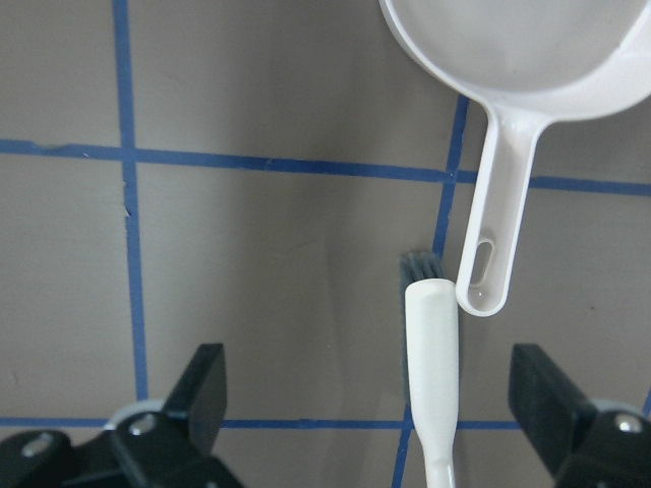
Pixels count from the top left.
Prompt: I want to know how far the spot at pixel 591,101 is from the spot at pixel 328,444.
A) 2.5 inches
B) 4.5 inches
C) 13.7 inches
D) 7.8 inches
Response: C

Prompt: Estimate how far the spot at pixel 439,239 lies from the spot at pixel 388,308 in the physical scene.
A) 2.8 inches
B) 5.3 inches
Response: A

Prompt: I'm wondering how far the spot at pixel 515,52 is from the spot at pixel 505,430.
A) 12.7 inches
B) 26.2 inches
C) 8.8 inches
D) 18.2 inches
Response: A

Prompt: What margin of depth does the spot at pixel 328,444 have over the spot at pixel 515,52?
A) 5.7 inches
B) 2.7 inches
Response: B

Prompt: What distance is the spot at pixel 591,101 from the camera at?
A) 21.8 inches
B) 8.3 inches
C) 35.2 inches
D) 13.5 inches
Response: D

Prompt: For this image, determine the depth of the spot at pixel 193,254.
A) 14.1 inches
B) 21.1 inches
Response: A

